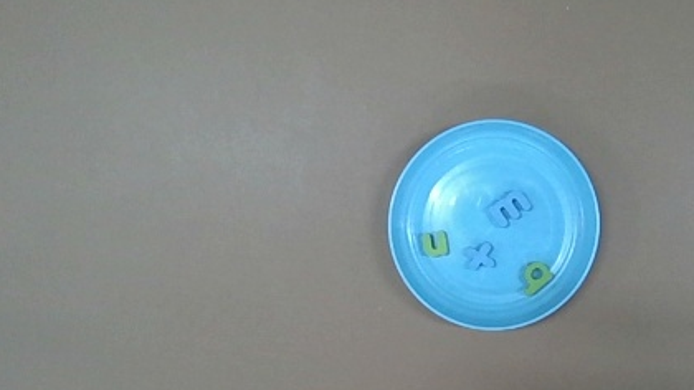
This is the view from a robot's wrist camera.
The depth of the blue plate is sixty-two centimetres.
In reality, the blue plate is twenty centimetres wide.
